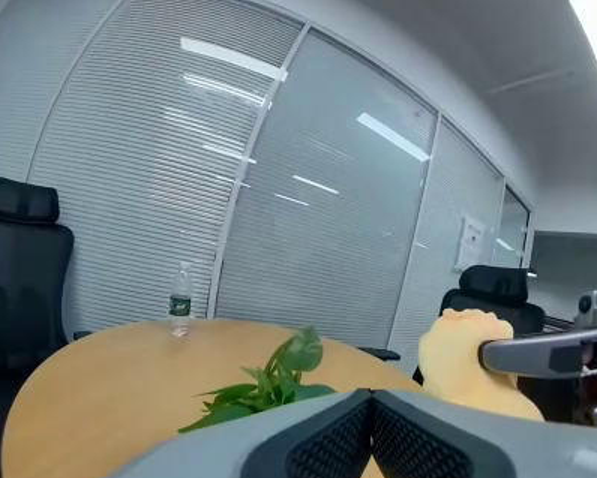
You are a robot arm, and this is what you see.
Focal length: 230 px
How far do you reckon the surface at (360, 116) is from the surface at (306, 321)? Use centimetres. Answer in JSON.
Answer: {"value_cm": 124.2}
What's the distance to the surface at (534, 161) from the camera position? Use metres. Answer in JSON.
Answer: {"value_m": 2.053}
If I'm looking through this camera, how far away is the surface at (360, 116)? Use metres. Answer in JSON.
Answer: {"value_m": 1.298}
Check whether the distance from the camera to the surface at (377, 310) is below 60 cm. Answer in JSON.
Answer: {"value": false}
